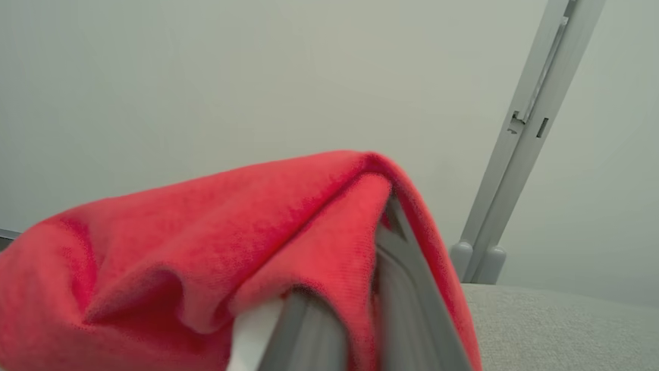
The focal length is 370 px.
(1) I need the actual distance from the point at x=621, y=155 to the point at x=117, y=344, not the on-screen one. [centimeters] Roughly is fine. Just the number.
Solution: 75
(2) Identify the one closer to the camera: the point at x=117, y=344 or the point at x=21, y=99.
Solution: point at x=117, y=344
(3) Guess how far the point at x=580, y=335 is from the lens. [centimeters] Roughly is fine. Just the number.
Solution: 37
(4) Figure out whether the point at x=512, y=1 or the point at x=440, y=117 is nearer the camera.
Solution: point at x=512, y=1
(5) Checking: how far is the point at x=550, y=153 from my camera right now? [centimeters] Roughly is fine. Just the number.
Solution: 61
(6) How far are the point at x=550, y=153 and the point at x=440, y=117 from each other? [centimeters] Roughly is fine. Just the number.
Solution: 20
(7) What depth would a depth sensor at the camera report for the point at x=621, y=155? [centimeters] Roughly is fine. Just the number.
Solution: 60
